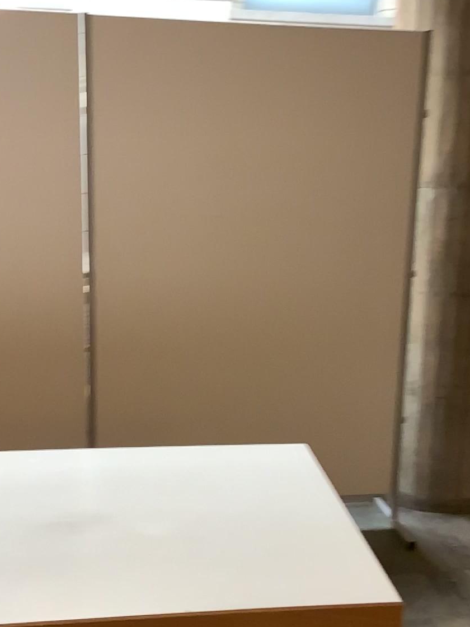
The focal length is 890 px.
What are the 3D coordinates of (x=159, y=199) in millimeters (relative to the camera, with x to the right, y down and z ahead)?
(-270, -411, 3216)

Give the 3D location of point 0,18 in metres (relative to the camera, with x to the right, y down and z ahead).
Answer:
(-0.78, -0.98, 3.00)

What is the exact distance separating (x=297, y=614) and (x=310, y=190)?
1955 mm

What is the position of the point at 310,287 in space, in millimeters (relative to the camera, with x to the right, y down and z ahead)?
(288, -100, 3384)

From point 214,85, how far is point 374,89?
23.2 inches

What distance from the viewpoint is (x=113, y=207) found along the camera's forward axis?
3.20 metres

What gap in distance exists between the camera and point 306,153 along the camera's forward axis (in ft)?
10.7

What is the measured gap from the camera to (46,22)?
3.01 m

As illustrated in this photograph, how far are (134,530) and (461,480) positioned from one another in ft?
7.33

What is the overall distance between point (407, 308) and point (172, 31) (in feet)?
4.57

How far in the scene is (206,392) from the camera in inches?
134

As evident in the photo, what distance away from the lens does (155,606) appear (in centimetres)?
160

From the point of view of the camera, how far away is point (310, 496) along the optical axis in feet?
6.94

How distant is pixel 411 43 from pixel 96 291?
1463mm

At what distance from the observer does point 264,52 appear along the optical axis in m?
3.17

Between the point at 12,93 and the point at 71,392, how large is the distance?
108 cm

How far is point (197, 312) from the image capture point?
3331 millimetres

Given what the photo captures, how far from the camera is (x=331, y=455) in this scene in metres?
3.54
